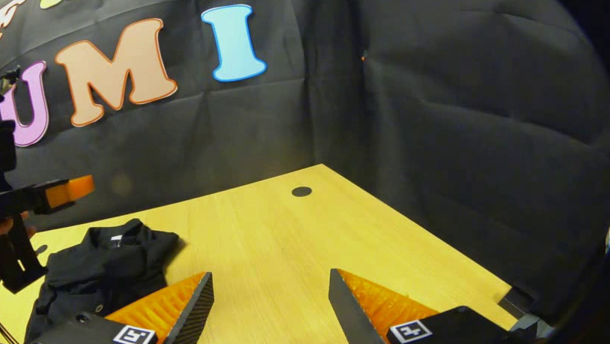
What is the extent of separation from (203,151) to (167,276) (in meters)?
0.444

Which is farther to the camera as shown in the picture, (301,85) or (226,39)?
(301,85)

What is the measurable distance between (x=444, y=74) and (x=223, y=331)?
876 mm

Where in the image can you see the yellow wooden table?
(275, 246)

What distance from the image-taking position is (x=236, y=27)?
2.019 ft

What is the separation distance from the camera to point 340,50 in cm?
78.5

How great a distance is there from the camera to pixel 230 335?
0.787 ft

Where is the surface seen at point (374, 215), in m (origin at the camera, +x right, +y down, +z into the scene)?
(0.145, 0.097, 0.486)

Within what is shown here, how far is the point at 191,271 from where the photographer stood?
36.2cm

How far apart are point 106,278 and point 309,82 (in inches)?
31.78

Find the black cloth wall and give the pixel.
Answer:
(447,118)

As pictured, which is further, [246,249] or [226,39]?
[226,39]

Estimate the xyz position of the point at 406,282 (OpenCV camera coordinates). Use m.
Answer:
(0.156, 0.175, 0.305)

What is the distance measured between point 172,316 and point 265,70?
749 mm

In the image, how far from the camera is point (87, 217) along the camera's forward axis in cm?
56.0

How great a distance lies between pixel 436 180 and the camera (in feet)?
2.541

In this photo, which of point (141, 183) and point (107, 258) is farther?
point (141, 183)

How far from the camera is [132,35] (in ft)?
1.577

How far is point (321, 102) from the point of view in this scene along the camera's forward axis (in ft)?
2.640
